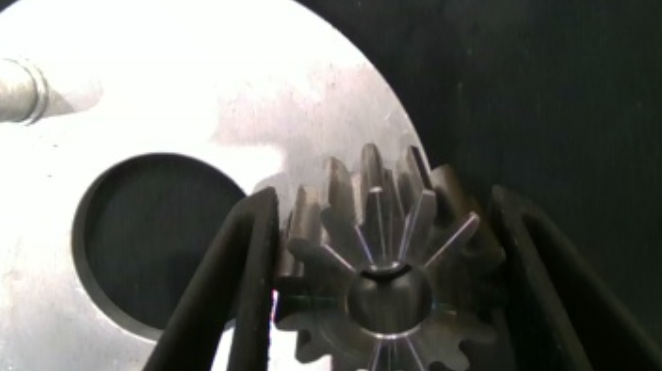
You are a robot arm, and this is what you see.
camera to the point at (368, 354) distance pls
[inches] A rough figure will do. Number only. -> 4
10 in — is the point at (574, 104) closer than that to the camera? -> Yep
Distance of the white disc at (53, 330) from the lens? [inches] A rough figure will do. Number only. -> 6
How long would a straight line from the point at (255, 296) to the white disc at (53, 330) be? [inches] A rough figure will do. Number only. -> 4
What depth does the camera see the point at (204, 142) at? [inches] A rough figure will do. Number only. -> 6
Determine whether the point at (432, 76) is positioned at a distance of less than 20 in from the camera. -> Yep
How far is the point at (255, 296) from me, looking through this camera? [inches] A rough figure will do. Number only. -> 4
